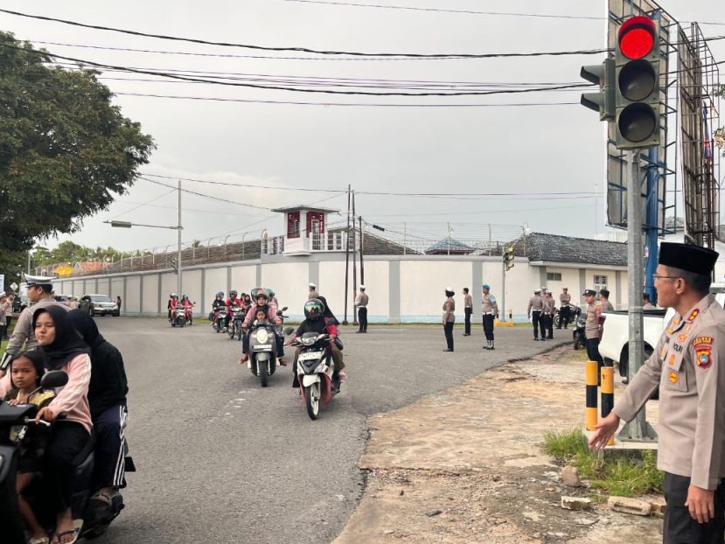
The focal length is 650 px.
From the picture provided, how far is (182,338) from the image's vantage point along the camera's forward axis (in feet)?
74.9

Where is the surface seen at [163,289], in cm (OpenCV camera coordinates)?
(-1649, 144, 5452)

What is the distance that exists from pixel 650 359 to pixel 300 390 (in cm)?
718

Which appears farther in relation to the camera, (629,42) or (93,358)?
(629,42)

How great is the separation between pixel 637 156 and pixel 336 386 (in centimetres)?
536

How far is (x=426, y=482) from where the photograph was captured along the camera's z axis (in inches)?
224

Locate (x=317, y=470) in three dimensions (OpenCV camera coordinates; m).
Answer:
(-0.42, 1.86, 6.04)

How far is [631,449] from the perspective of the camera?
5.71 metres

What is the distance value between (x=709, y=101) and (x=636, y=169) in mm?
14735

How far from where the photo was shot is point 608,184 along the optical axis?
11.9 meters

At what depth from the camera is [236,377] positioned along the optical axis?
12471 millimetres

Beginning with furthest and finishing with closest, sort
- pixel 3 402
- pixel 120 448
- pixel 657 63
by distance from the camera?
pixel 657 63 → pixel 120 448 → pixel 3 402

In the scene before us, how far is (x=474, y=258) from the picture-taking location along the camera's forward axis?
3899 cm

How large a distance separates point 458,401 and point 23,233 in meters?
30.8

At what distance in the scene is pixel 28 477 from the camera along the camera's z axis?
3577 mm

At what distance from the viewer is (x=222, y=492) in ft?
17.7

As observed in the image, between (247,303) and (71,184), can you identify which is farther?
(71,184)

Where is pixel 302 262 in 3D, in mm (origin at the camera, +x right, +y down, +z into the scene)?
(-3713, -548, 40440)

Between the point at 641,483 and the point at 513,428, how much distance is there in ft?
9.04

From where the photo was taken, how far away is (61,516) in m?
3.72

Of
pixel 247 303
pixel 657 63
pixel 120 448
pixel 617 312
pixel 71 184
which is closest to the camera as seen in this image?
pixel 120 448

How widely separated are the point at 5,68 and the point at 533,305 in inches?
984

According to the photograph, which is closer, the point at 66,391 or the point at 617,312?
the point at 66,391
